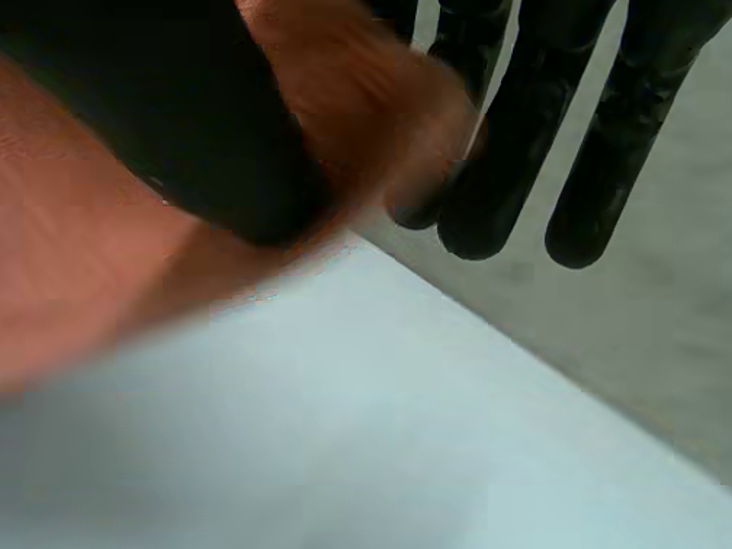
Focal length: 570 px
The range from the camera to the surface at (302,294) is 53.9 cm.
The Euclidean distance from the surface at (302,294) to the surface at (709,224) measures 40.2 cm.
From the surface at (671,477) to the surface at (128,389) it is 50.6 cm.
The segment joining the surface at (304,344) and the surface at (388,324) has a length of 11.8 cm.
The surface at (128,389) sits 35.3 cm from the camera.
